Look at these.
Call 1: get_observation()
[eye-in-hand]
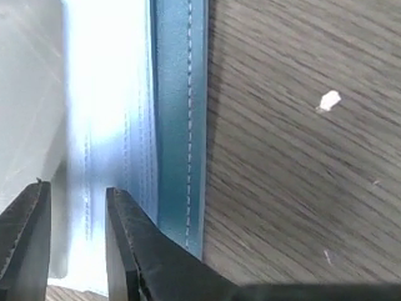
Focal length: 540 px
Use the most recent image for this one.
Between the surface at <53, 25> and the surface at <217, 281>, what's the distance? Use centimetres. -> 8 cm
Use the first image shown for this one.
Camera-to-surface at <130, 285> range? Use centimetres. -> 9 cm
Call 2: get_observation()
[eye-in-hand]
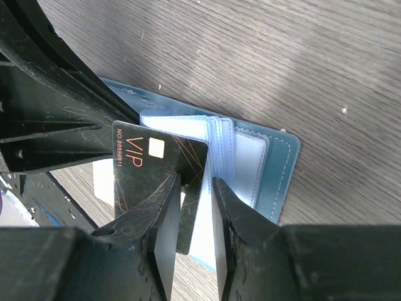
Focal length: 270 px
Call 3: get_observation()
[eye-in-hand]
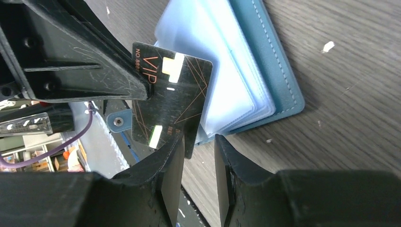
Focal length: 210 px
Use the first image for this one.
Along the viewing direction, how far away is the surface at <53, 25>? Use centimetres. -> 14 cm
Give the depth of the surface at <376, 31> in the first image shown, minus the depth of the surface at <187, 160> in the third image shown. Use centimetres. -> -8 cm
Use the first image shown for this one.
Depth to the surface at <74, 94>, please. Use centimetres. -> 14 cm
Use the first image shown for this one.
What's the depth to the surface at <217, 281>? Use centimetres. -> 9 cm
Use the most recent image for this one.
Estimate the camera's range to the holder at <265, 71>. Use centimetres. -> 11 cm
